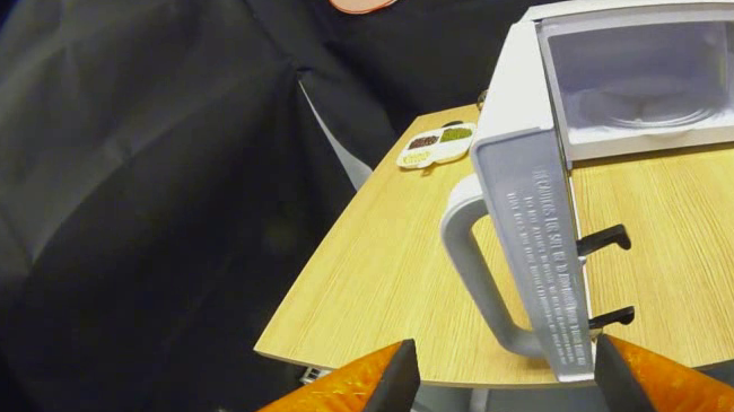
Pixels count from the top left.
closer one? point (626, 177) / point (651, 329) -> Point (651, 329).
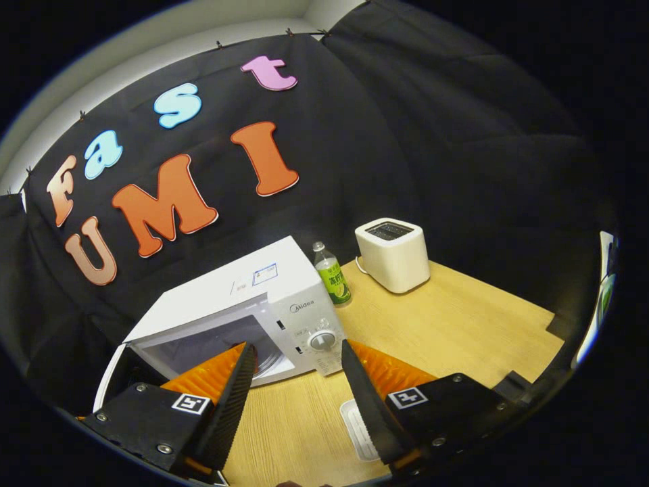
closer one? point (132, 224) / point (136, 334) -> Point (136, 334).
